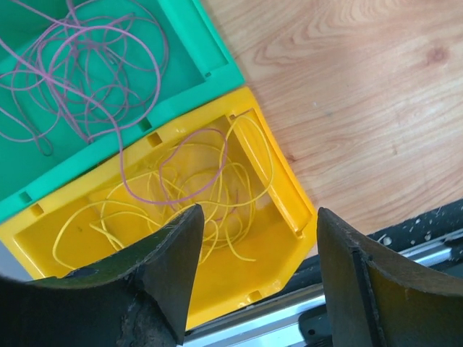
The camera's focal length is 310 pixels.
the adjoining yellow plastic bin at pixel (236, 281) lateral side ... Left
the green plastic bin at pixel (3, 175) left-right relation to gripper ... Left
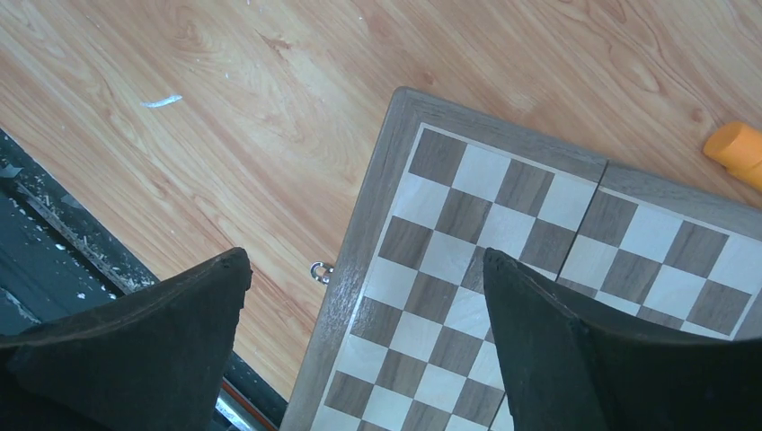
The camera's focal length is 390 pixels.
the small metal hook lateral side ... Left
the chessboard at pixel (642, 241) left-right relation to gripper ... Right
